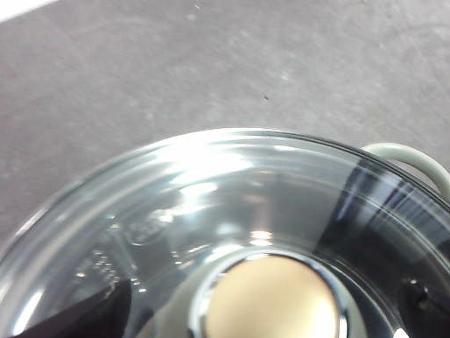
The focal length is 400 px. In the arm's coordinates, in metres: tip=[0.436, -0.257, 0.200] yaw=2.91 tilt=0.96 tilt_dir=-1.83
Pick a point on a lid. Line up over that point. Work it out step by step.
Lid: at (186, 210)
Spot straight below the gripper: (266, 290)
Gap right in the image ≈ -0.042 m
Gap up in the image ≈ 0.073 m
Image right, in the arm's axes = (cos(yaw), sin(yaw)) = (cos(2.91), sin(2.91)) = (-0.973, 0.230)
Image up, in the arm's axes = (-sin(yaw), cos(yaw)) = (-0.230, -0.973)
Move = gap right × image right + gap up × image up = -0.042 × (-0.973, 0.230) + 0.073 × (-0.230, -0.973) = (0.024, -0.081) m
New position = tip + move = (0.436, -0.257) + (0.024, -0.081) = (0.460, -0.338) m
Length of the move = √(0.024² + (-0.081)²) = 0.084 m
Lined up before moving (within 0.02 m)? 0.084 ≥ 0.02, so no
